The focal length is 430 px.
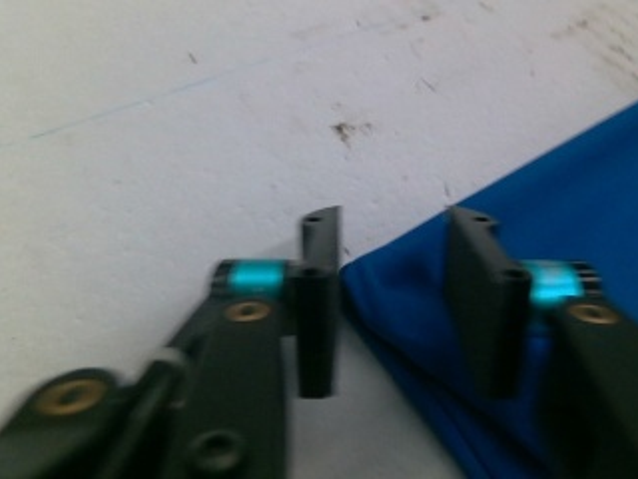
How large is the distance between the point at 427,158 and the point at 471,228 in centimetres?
5.5

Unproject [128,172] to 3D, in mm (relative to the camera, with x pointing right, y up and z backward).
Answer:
(-53, 19, -127)

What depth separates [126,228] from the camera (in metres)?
0.118

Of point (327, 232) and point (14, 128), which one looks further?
point (14, 128)

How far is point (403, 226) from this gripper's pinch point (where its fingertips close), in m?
0.015

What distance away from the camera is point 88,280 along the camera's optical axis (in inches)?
4.32

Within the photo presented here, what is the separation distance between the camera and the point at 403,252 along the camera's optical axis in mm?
103

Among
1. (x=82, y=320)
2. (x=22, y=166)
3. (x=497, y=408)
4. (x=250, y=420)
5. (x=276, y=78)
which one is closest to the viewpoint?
(x=250, y=420)

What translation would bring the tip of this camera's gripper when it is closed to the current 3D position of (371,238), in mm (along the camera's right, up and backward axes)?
(-4, 2, -11)

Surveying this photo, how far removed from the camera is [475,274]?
0.080m

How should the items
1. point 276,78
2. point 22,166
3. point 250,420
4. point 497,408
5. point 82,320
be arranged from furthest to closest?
1. point 276,78
2. point 22,166
3. point 82,320
4. point 497,408
5. point 250,420

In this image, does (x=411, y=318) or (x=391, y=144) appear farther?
(x=391, y=144)

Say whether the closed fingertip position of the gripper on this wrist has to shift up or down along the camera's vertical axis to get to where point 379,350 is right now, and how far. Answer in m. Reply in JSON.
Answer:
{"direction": "down", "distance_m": 0.025}

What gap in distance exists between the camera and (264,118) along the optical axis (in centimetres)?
14.0

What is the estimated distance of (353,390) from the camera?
3.96 inches

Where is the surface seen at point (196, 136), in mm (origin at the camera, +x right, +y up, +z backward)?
(-37, 31, -135)

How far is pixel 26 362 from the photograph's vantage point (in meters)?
0.100

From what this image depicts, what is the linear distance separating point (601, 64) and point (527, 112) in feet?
0.175

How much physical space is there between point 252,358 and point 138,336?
0.054 meters

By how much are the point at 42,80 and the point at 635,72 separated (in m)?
0.221

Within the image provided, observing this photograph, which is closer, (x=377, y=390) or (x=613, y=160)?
(x=377, y=390)

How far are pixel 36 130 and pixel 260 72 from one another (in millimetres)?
69

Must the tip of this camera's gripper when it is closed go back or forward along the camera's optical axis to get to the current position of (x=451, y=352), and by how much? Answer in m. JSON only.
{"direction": "back", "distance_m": 0.021}

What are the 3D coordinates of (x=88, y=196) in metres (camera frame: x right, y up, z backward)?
(-0.062, 0.012, -0.122)

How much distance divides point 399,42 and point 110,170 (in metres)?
0.113

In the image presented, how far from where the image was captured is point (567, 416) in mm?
65

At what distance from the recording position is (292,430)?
96 mm
